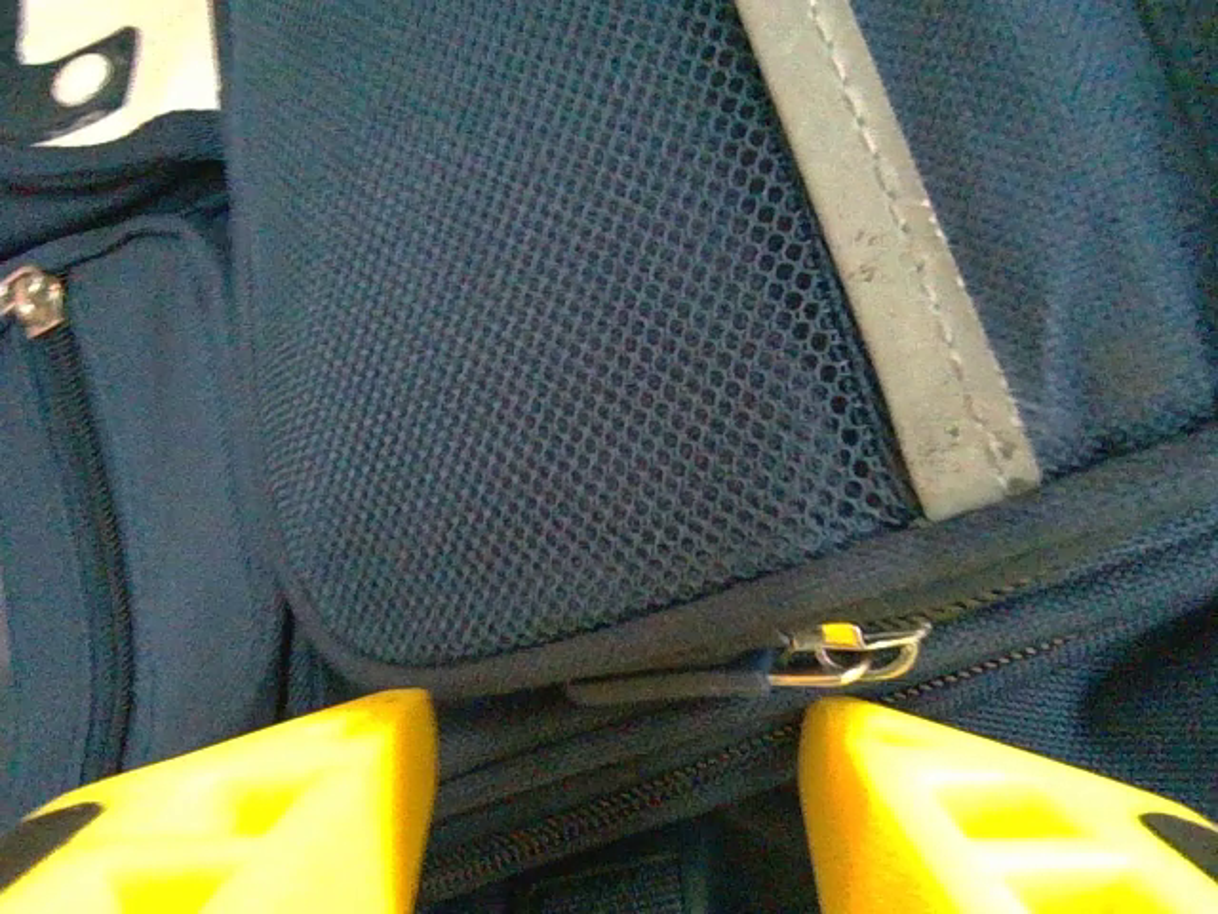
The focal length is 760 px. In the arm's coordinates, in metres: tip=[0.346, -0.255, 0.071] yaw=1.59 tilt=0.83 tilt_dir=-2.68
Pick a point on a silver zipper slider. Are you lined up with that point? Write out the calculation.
Silver zipper slider: pixel (31, 294)
Spot straight below the gripper: (616, 735)
Gap right in the image ≈ -0.121 m
Gap up in the image ≈ 0.080 m
Image right, in the arm's axes = (cos(yaw), sin(yaw)) = (cos(1.59), sin(1.59)) = (-0.019, 1.000)
Image up, in the arm's axes = (-sin(yaw), cos(yaw)) = (-1.000, -0.019)
Move = gap right × image right + gap up × image up = -0.121 × (-0.019, 1.000) + 0.080 × (-1.000, -0.019) = (-0.078, -0.123) m
New position = tip + move = (0.346, -0.255) + (-0.078, -0.123) = (0.268, -0.378) m
Distance to move = √((-0.078)² + (-0.123)²) = 0.146 m
Lined up (within 0.02 m)? 0.146 ≥ 0.02, so no
